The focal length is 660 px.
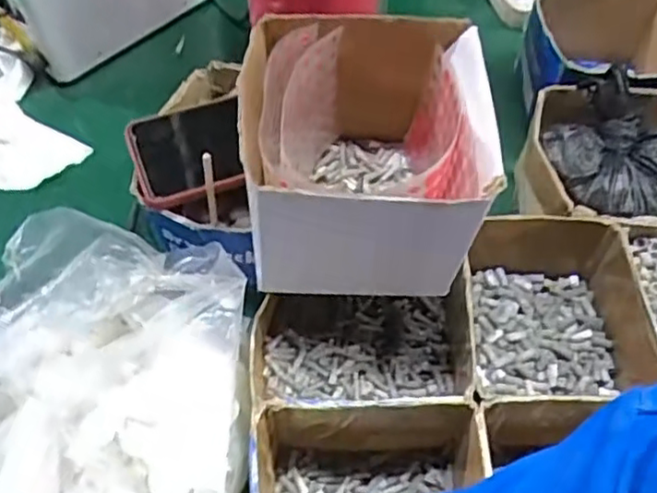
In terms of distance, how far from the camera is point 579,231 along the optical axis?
1.595 ft

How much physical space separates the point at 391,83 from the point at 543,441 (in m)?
0.28

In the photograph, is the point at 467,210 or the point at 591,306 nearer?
the point at 467,210

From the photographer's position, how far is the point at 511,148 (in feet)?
2.77

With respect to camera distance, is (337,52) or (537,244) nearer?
(337,52)

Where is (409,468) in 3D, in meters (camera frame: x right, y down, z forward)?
(0.059, 0.160, 0.477)

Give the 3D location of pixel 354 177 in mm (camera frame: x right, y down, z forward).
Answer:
(19, -50, 479)

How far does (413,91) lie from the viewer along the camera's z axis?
0.45 meters

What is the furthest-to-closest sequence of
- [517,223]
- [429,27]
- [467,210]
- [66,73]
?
1. [66,73]
2. [517,223]
3. [429,27]
4. [467,210]

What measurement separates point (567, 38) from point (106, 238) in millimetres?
513

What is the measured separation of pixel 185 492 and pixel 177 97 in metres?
0.30

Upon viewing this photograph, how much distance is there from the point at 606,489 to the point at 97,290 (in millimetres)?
334

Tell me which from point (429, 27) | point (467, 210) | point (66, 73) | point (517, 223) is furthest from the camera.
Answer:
point (66, 73)

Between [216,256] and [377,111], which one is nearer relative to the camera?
[216,256]

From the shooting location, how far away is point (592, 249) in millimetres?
504

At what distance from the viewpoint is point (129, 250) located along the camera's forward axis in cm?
43.4

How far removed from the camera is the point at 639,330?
48.7 centimetres

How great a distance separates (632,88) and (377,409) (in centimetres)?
34.7

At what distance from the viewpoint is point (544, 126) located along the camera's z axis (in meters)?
0.53

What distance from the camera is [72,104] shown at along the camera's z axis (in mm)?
732

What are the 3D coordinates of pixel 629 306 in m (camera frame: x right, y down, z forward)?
(0.228, 0.046, 0.492)

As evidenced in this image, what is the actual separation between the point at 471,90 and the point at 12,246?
0.28 m

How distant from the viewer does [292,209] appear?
35.0 centimetres
